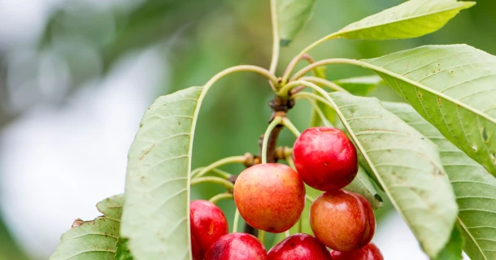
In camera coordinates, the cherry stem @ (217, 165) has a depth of 289 mm.
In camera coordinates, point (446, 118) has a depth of 248 mm.
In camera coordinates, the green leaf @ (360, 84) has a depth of 335 mm.
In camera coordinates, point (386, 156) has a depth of 232 mm.
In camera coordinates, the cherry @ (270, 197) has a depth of 239 mm.
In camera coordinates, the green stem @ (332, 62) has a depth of 276 mm.
